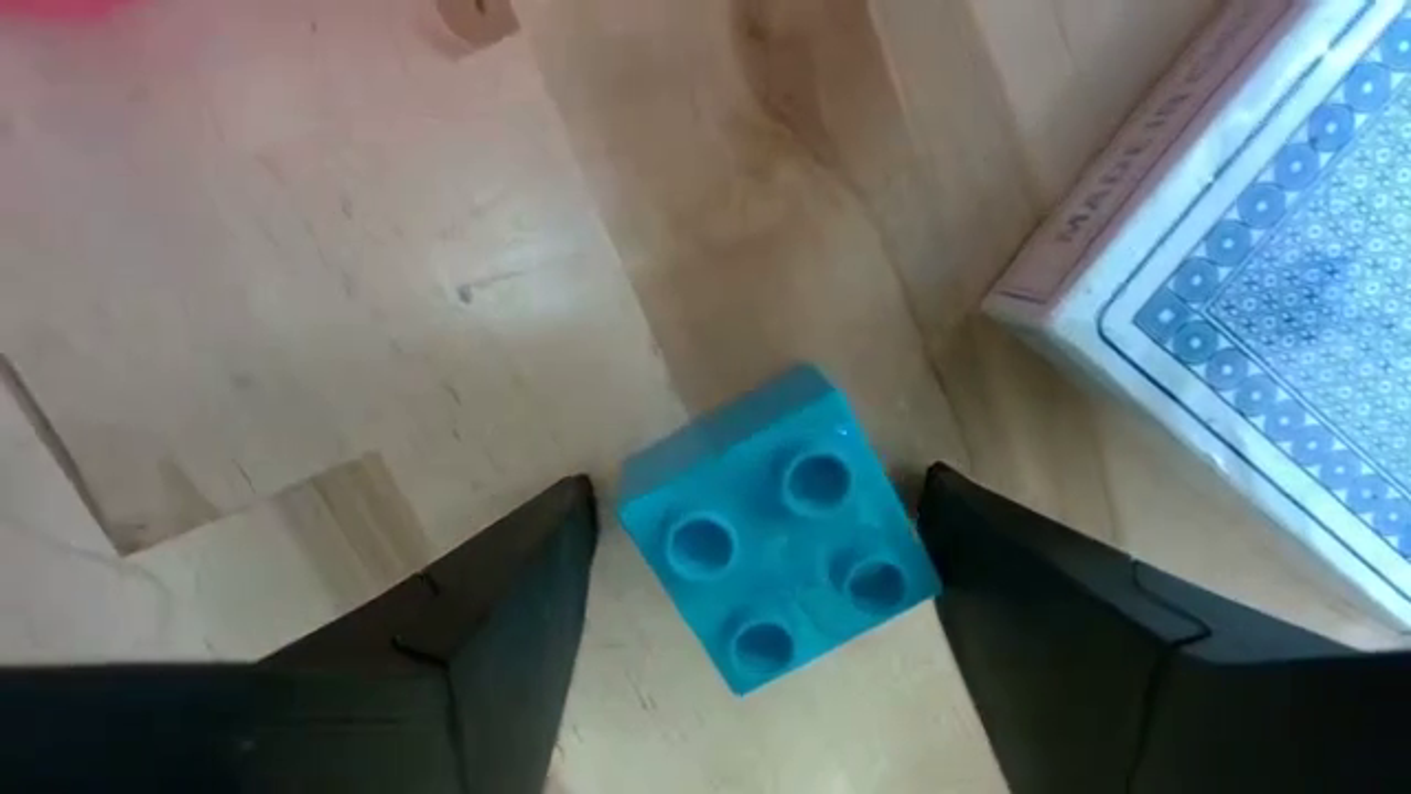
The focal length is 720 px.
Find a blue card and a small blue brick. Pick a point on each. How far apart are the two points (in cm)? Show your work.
Blue card: at (1268, 312), depth ≈ 8.8 cm
Small blue brick: at (772, 554), depth ≈ 8.9 cm
Offset in the image plane ≈ 6.9 cm
Depth offset = 8.9 − 8.8 = 0.1 cm
Total distance = √(offset in the image plane² + depth offset²) = √(6.9² + 0.1²) = 6.9 cm
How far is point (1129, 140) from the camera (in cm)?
9.5
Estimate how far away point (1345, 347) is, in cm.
9.0
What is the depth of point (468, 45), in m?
0.09
